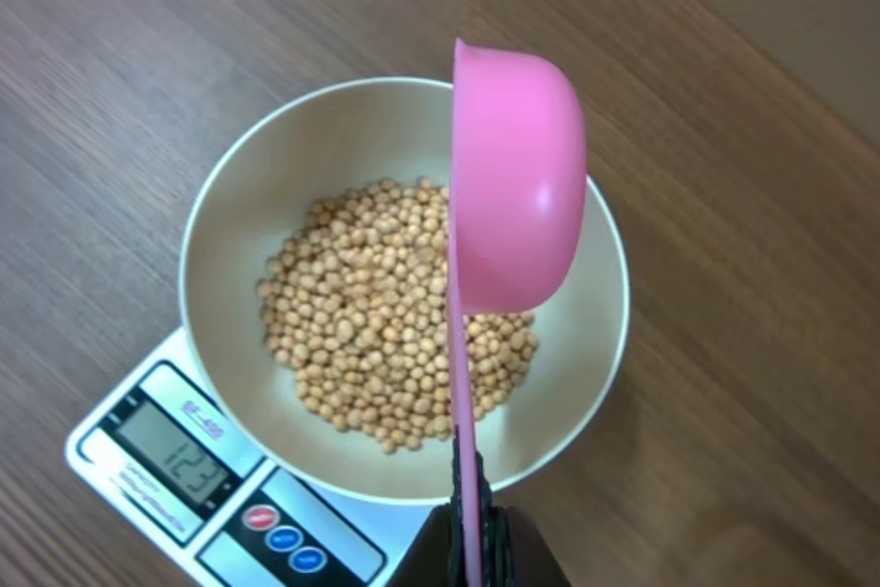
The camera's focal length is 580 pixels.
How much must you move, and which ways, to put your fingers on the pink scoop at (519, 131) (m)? 0.008 metres to the right, 0.058 metres up, 0.048 metres forward
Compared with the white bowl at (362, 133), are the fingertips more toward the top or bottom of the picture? bottom
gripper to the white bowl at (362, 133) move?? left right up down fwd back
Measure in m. 0.053 metres to the left, 0.041 metres up, 0.194 metres forward
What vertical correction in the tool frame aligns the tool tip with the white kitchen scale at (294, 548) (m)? 0.131 metres down
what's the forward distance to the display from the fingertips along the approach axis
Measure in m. 0.138 metres
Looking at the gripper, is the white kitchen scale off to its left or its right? left
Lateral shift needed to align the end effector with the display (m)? 0.133 metres to the left
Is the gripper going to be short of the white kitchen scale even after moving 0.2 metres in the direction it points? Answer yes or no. no
